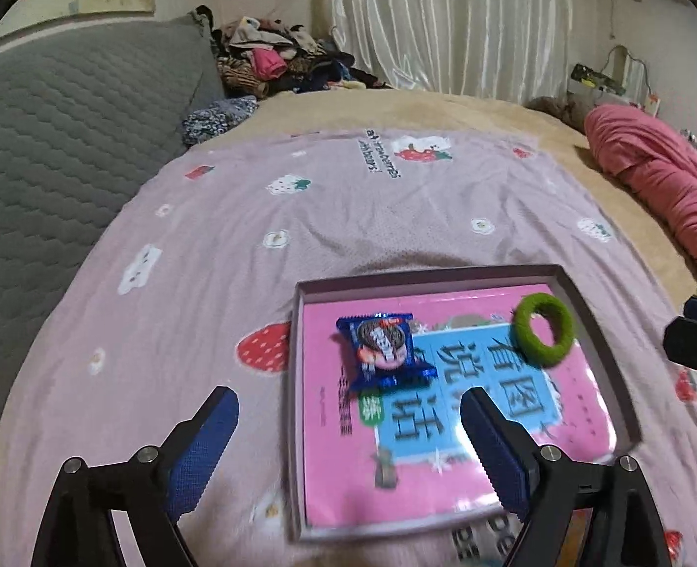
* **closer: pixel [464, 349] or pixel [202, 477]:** pixel [202, 477]
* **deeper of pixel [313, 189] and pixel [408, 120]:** pixel [408, 120]
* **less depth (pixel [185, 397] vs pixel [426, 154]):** pixel [185, 397]
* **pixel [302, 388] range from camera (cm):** 24.4
